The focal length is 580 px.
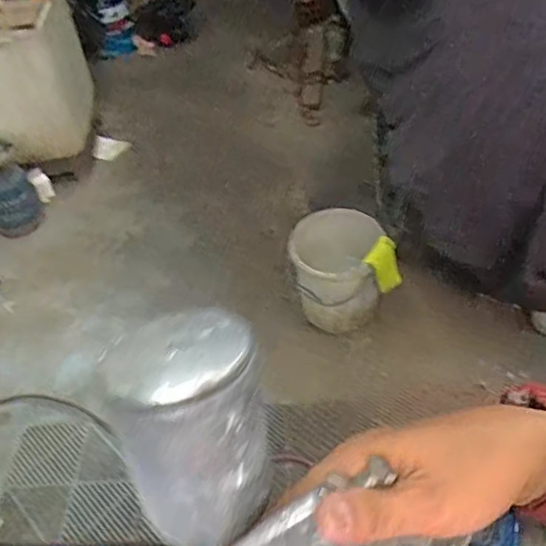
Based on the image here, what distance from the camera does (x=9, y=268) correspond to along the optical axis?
7.291ft

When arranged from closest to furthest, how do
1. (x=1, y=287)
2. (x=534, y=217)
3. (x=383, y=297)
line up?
(x=534, y=217), (x=383, y=297), (x=1, y=287)

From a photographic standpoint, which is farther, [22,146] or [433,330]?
[22,146]

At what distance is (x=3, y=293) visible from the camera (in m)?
2.15

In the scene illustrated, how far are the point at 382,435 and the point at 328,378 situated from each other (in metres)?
1.64

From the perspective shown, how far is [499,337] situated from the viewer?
186.0 cm

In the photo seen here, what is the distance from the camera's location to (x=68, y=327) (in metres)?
2.05

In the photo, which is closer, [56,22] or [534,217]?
[534,217]

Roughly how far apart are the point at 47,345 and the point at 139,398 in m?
1.93

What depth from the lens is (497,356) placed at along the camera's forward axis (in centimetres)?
191.6

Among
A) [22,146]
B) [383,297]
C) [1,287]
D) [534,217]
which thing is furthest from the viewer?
[22,146]

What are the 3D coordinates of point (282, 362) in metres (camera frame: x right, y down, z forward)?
(0.033, 0.300, 1.929)

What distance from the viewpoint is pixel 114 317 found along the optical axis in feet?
6.76

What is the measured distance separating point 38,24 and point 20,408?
4.385 ft

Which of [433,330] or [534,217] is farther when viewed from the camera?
[433,330]

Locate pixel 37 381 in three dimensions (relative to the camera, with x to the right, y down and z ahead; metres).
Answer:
(-0.799, 0.368, 1.962)

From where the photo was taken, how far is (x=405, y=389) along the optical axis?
185.4 cm

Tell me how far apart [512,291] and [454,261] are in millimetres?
197

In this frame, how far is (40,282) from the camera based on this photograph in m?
2.15

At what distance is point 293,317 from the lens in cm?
186.4

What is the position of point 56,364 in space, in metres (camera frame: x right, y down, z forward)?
(-0.743, 0.314, 1.987)

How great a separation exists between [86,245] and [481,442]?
231.4 centimetres

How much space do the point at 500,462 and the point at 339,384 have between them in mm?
1645
